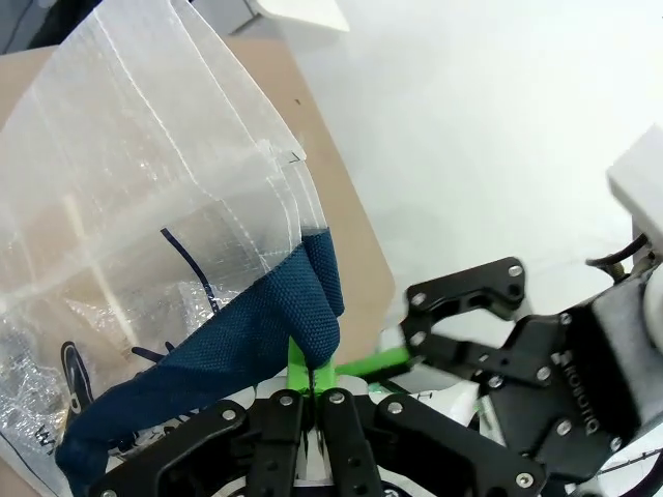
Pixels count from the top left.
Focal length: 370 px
<question>Next: depth of point column 306, row 56 minus depth of point column 130, row 404.
[a] 267.6 cm
[b] 160.4 cm
[c] 96.2 cm</question>
<answer>[c]</answer>
<question>What's the z-distance of point column 481, row 255 from the camera?
[a] 57.6 cm
[b] 114.6 cm</question>
<answer>[b]</answer>
<question>I'd like to know the distance between point column 478, row 442 and point column 306, row 56.
[a] 128.1 cm
[b] 253.6 cm
[c] 64.7 cm</question>
<answer>[a]</answer>
<question>Is point column 478, row 442 located more distant from the camera compared to point column 380, row 78?
[a] Yes
[b] No</question>
<answer>[b]</answer>
<question>How far off is point column 490, row 254 from whoever took this picture?
[a] 203.5 cm
[b] 62.7 cm
[c] 113.0 cm</question>
<answer>[c]</answer>
<question>What distance is point column 179, row 376 from the camera at?
[a] 29.2 cm
[b] 14.3 cm</question>
<answer>[b]</answer>
